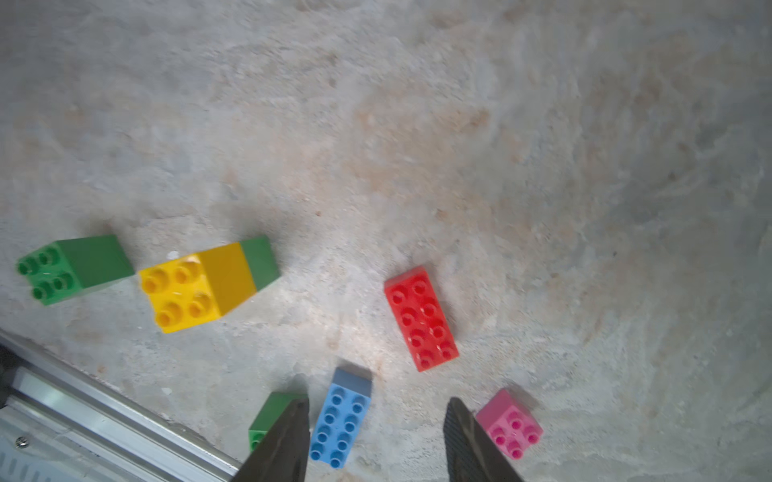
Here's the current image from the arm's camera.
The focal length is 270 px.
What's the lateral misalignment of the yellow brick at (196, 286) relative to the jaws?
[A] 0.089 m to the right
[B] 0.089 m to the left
B
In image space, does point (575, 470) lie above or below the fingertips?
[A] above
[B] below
B
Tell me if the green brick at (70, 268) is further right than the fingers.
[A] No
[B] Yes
A
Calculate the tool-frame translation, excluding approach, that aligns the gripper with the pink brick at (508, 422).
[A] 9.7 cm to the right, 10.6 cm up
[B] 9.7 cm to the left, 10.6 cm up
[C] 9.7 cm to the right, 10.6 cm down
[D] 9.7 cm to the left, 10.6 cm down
C
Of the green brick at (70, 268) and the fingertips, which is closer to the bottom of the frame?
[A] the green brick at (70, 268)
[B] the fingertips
B
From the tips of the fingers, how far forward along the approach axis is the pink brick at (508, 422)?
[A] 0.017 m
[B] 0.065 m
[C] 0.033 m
B
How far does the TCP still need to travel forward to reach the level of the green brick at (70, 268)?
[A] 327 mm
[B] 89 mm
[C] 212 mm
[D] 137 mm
B
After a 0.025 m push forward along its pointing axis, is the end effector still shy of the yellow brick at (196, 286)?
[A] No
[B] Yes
B
